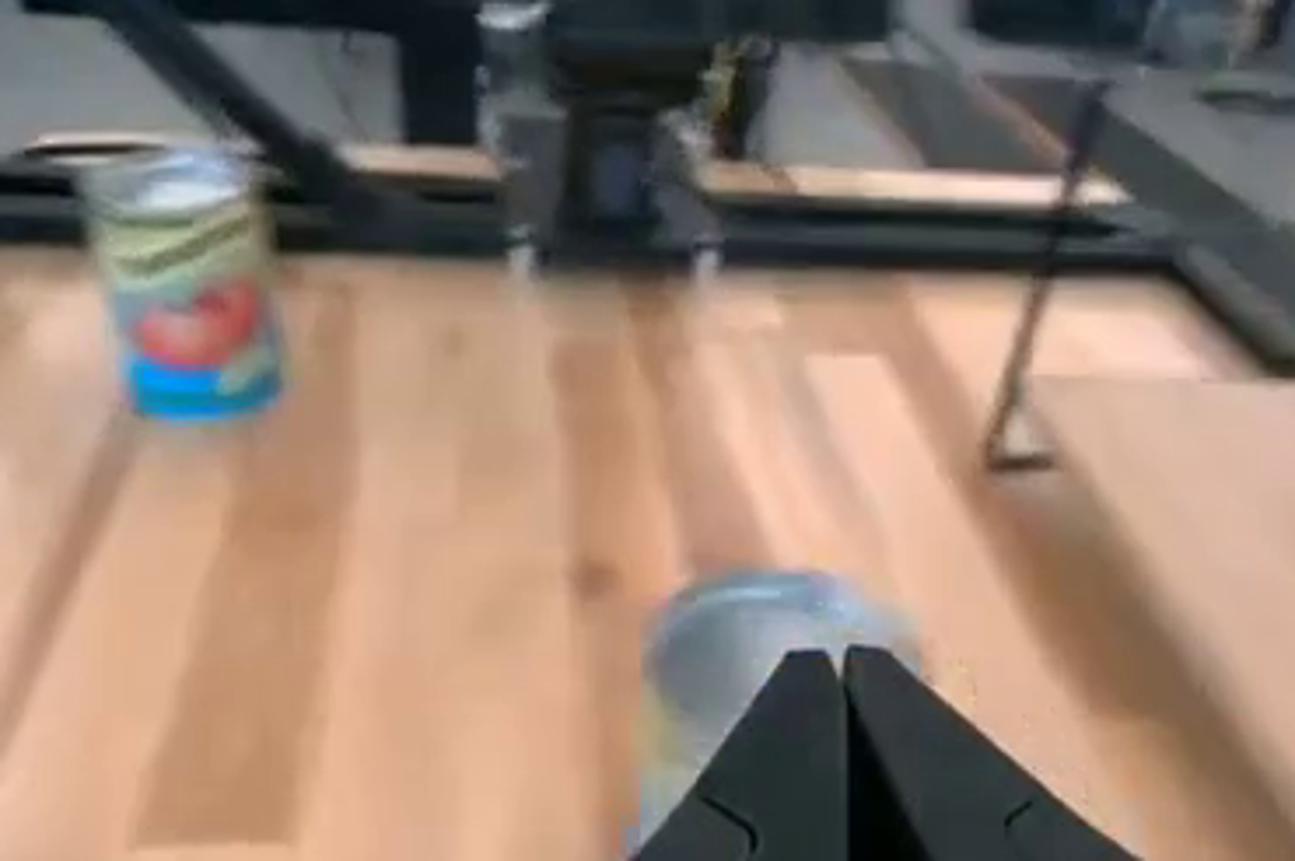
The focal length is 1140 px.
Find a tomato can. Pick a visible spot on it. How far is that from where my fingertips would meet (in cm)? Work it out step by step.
Where the fingertips would meet: at (822, 703), depth ≈ 10.9 cm
Tomato can: at (180, 222), depth ≈ 45.0 cm
Ahead = object depth − fingertip depth = 45.0 − 10.9 = 34.1 cm
Right of the fingertips ≈ -22.2 cm
Down from the fingertips ≈ -13.3 cm
Total distance = √(ahead² + right² + down²) = √(34.1² + (-22.2)² + (-13.3)²) = 42.8 cm
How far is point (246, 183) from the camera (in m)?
0.472
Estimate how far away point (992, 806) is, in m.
0.072
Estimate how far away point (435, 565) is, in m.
0.440
